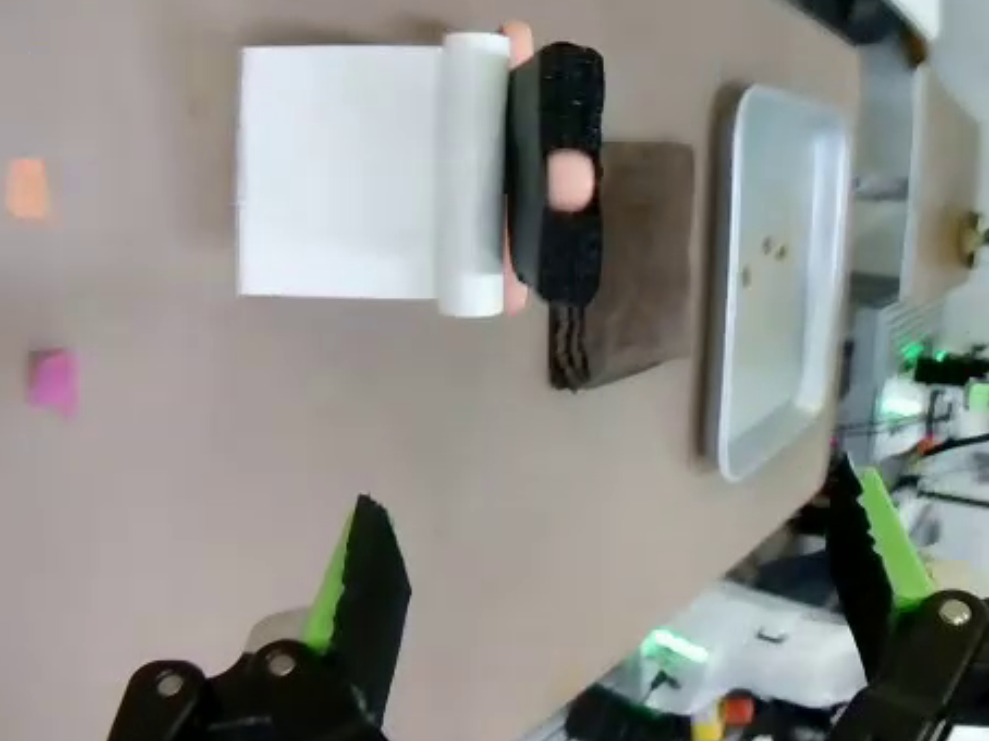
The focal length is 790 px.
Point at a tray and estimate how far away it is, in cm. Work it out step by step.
Position in the image: (787, 144)
Endpoints: (762, 463), (789, 95)
Apparent size = √((789 − 762)² + (463 − 95)²) = 369 px
Real size ≈ 36.5 cm
Depth = focal length × real size ÷ apparent size = 790 × 36.5 ÷ 369 = 78.1 cm
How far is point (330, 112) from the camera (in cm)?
29.5
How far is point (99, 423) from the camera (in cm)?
25.7
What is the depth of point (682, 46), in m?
0.59
